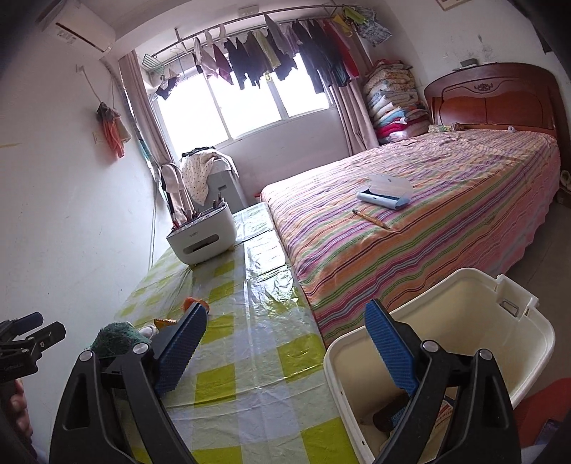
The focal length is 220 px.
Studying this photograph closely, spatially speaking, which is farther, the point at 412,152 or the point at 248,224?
the point at 412,152

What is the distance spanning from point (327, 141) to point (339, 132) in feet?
0.776

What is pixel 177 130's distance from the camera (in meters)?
2.326

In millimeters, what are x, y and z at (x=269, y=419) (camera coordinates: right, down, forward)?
(-15, 160, 152)

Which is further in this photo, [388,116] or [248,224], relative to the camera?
[388,116]

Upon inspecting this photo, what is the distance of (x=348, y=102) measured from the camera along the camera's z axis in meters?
2.362

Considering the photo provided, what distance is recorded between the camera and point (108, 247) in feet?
2.635

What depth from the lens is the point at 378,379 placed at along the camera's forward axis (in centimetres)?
20.6

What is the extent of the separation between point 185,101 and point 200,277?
2804 millimetres

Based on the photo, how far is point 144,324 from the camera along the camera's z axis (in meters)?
0.398

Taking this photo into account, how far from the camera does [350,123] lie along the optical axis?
98.54 inches

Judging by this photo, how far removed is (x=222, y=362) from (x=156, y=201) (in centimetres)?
161.8

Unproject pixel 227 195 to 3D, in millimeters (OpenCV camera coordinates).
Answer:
(-608, -497, 2194)

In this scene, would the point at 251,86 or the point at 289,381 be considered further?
the point at 251,86

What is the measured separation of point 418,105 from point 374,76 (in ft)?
2.085

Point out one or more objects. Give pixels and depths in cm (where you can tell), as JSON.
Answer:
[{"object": "dark bottle", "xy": [387, 415]}, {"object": "cream plastic bin", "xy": [464, 322], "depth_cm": 21.2}]

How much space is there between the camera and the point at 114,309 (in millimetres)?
703

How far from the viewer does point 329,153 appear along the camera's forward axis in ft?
9.058
